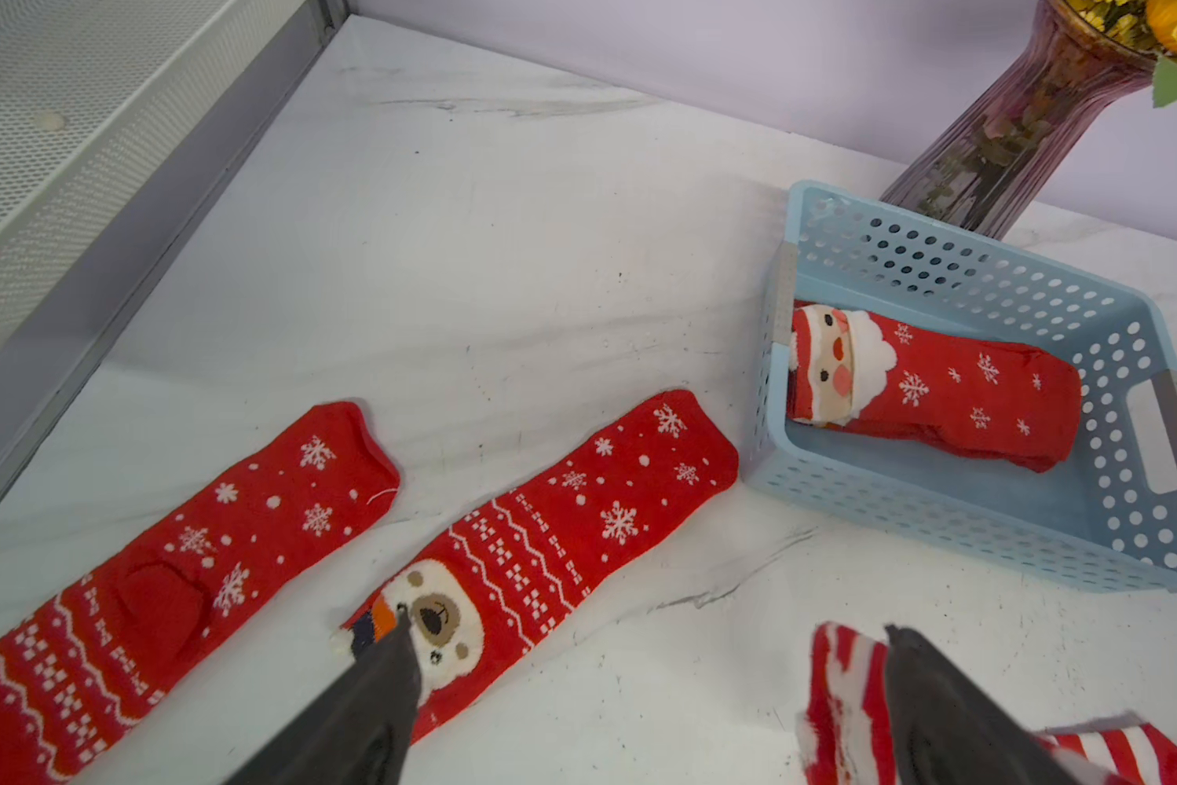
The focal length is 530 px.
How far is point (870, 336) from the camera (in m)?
0.376
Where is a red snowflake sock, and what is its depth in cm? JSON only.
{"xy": [883, 378], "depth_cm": 37.0}
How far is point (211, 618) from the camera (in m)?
0.262
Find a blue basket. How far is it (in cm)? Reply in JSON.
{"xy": [919, 263], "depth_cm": 42.4}
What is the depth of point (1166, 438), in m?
0.395
